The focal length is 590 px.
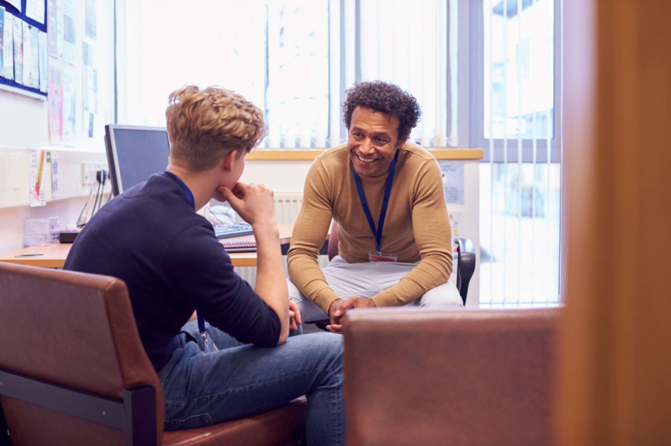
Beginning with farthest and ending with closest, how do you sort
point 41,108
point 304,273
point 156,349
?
point 41,108, point 304,273, point 156,349

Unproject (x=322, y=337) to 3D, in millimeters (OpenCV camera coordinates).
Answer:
(-28, 252, 1305)

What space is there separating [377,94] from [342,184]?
32cm

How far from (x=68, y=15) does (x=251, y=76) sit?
110 centimetres

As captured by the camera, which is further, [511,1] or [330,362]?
[511,1]

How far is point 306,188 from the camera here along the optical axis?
204cm

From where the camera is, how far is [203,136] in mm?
1254

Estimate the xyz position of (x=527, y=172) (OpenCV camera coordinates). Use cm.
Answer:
(112, -29, 346)

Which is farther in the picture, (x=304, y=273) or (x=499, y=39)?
(x=499, y=39)

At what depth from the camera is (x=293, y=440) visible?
1276mm

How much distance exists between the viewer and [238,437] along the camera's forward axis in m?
1.19

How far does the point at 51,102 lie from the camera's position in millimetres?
2447

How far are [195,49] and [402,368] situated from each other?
3109 millimetres

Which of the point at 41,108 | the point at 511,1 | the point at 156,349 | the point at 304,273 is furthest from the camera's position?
the point at 511,1

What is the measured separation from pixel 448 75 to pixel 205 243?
2672mm

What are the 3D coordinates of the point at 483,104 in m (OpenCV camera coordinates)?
(0.88, -0.70, 3.51)

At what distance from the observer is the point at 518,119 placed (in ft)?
11.2

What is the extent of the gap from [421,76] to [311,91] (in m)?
0.64

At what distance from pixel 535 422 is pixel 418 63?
2904 mm

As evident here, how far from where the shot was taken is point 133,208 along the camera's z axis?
45.7 inches

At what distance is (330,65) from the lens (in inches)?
136

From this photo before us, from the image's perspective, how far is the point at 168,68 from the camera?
3.46m

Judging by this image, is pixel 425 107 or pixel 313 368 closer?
pixel 313 368
